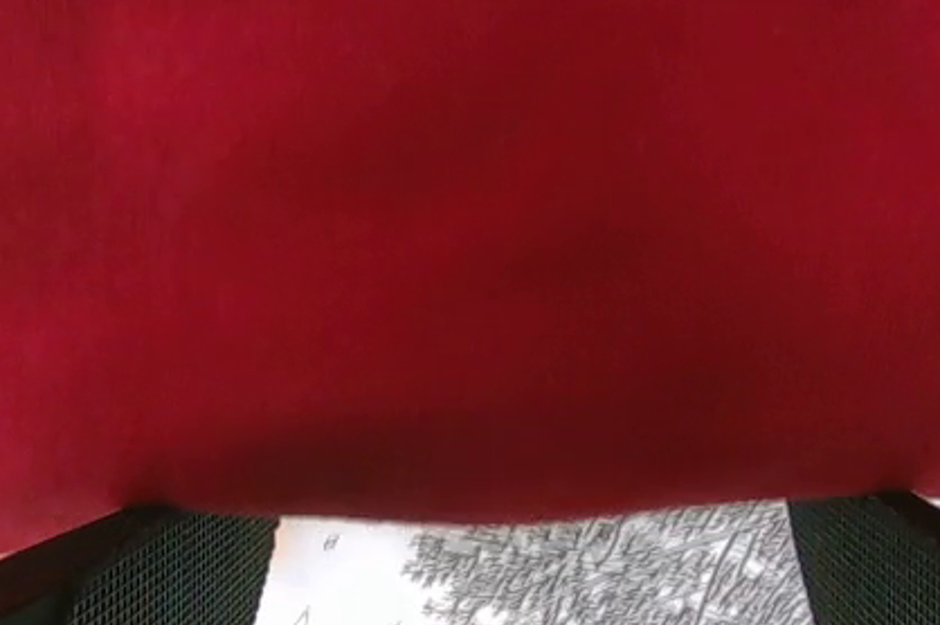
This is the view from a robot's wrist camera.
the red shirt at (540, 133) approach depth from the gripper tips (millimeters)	7
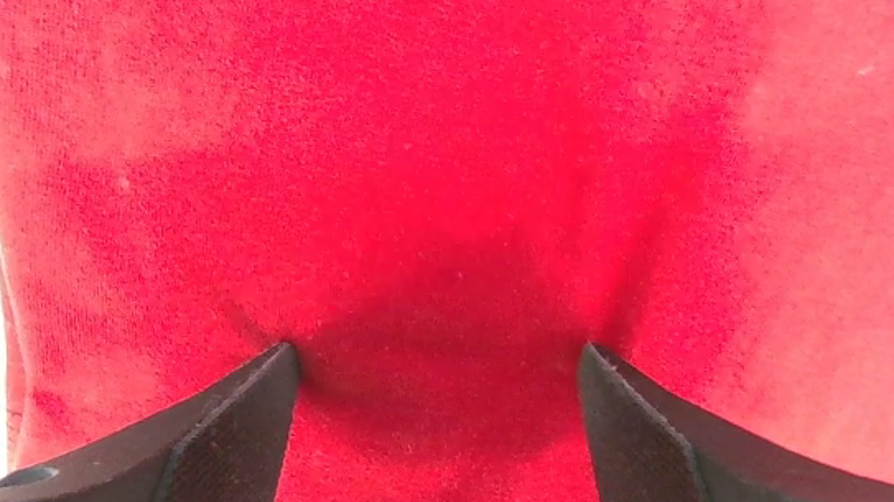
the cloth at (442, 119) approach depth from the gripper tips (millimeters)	27
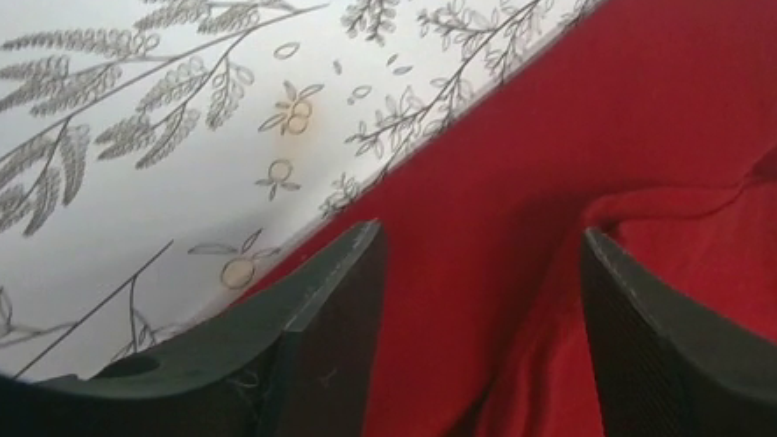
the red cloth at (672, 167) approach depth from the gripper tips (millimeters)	74
